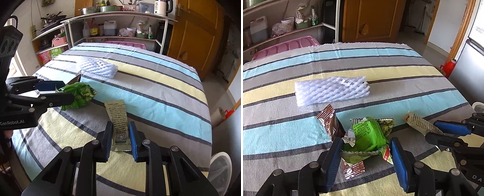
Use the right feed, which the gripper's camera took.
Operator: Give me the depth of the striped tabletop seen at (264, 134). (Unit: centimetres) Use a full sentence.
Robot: Seen from the camera, the striped tabletop seen at (264, 134) lies at a depth of 13.6 cm.
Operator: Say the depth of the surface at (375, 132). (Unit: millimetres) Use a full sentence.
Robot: From the viewpoint of this photo, the surface at (375, 132) is 122 mm away.
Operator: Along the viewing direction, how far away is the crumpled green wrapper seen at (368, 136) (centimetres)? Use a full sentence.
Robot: In this image, the depth of the crumpled green wrapper seen at (368, 136) is roughly 12.3 cm.
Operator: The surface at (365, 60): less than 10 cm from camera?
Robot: No.
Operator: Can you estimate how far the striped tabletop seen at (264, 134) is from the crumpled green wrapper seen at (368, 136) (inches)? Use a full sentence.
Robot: The direct distance between the crumpled green wrapper seen at (368, 136) and the striped tabletop seen at (264, 134) works out to 5.8 in.
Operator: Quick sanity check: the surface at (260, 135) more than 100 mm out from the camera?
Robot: Yes.
